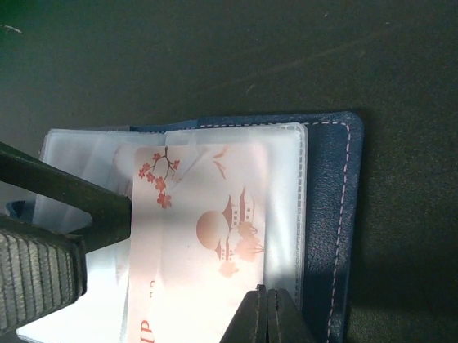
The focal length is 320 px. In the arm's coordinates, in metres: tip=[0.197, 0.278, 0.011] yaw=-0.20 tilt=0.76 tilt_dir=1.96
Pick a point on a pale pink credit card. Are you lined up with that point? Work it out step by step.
Pale pink credit card: pixel (200, 192)
Going straight down, the gripper lands at: (278, 304)
Gap right in the image ≈ -0.023 m
Gap up in the image ≈ 0.036 m
Image right, in the arm's axes = (cos(yaw), sin(yaw)) = (cos(-0.20), sin(-0.20)) = (0.980, -0.199)
Image up, in the arm's axes = (-sin(yaw), cos(yaw)) = (0.199, 0.980)
Move = gap right · image right + gap up · image up = -0.023 · (0.980, -0.199) + 0.036 · (0.199, 0.980) = (-0.015, 0.040) m
Goal = tip + move = (0.197, 0.278) + (-0.015, 0.040) = (0.182, 0.318) m
Length of the move = √((-0.015)² + 0.040²) = 0.043 m
Lined up (within 0.02 m)? 0.043 ≥ 0.02, so no
